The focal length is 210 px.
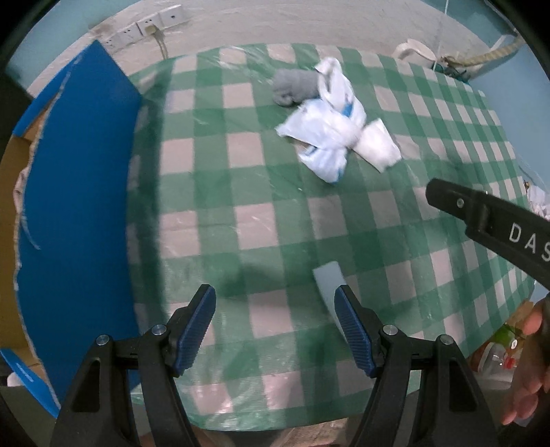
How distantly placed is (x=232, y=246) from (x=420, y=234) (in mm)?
180

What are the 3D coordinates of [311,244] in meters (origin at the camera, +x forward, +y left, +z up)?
(0.168, -0.031, -0.010)

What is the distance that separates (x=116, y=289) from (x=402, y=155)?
0.301 metres

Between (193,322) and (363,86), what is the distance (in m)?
0.278

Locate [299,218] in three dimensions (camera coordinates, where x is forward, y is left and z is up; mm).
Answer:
(171, -22, 11)

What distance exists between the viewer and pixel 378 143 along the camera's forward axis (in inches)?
6.35

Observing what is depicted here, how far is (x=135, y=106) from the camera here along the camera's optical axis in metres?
0.170

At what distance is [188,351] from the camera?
0.069 m

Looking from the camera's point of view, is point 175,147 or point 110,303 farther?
point 175,147

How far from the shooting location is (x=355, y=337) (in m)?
0.076

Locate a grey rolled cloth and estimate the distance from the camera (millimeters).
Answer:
(294, 87), 159 millimeters

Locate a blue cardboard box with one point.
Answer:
[79, 192]

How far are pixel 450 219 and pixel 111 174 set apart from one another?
347 mm

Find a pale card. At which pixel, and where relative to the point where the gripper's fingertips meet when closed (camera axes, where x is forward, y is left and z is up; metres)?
[329,276], offset (0.027, -0.044, 0.000)

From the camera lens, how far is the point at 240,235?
0.162 metres

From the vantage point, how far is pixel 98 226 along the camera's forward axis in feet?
0.391

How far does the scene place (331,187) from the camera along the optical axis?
0.583ft

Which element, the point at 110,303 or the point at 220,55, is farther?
the point at 220,55

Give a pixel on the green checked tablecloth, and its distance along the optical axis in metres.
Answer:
(213, 179), 0.165 metres

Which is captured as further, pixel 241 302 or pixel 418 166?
pixel 418 166

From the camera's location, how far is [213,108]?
0.574 ft
